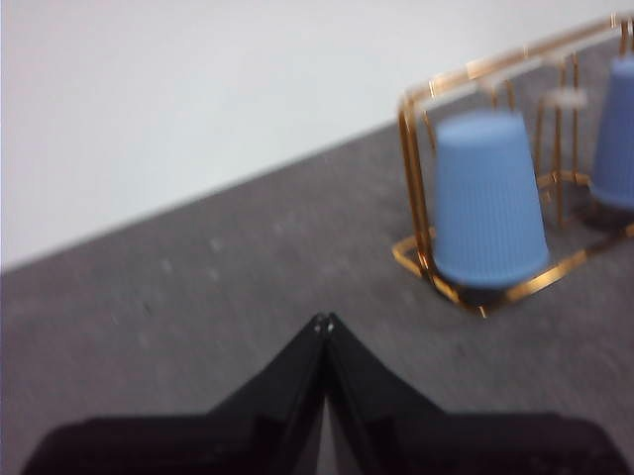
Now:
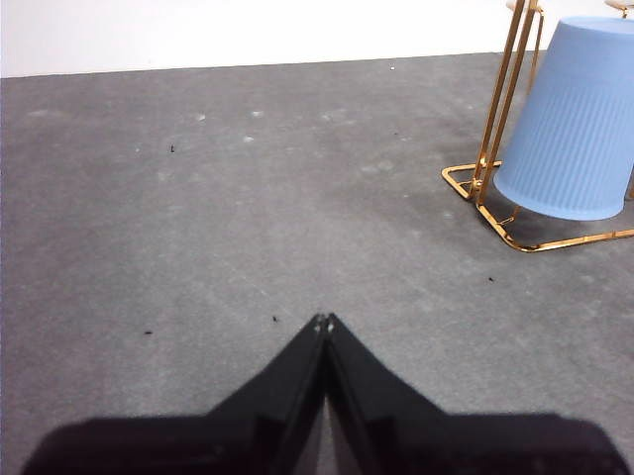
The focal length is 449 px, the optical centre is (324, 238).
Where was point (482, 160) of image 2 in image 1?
[421, 237]
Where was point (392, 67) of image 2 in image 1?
[326, 159]
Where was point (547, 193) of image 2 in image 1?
[479, 264]
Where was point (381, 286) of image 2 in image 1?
hidden
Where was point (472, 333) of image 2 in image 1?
hidden
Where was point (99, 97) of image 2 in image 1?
[69, 274]
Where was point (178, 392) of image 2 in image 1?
out of view
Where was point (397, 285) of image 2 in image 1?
hidden
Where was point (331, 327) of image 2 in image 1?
on the gripper
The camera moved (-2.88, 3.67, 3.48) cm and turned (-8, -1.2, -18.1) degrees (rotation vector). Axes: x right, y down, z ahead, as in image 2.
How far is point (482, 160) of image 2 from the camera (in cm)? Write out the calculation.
Same point in image 1: (421, 237)
Lens distortion: small
With the camera's turn undone = (421, 237) rotated by (8, 1.2, 18.1) degrees = (437, 207)
Shift in y = 207 - 160 = 47 px
Pixels from centre = 207 - 238 = -31 px
Depth = (focal length * move down - pixels from centre * move ahead) / shift = (449 * 3.67 - (-31) * 3.48) / 47 = (1647.83 - (-107.88)) / 47 = 1755.71 / 47 = 37.4 cm
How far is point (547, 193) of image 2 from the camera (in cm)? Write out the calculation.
Same point in image 1: (479, 264)
Lens distortion: small
With the camera's turn undone = (479, 264) rotated by (8, 1.2, 18.1) degrees = (483, 251)
Shift in x = 483 - 547 = -64 px
Pixels from centre = 483 - 324 = 159 px
Depth = (focal length * move right - pixels from centre * move ahead) / shift = (449 * (-2.88) - 159 * 3.48) / (-64) = (-1293.12 - 553.32) / (-64) = -1846.44 / (-64) = 28.9 cm
